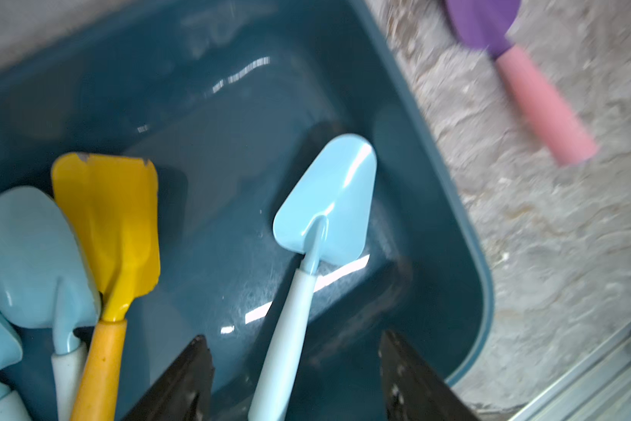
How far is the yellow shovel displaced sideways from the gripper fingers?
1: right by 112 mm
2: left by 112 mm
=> 2
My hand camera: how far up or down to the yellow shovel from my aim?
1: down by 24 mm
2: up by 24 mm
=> 2
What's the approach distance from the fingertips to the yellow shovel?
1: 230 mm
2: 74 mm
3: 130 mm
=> 2
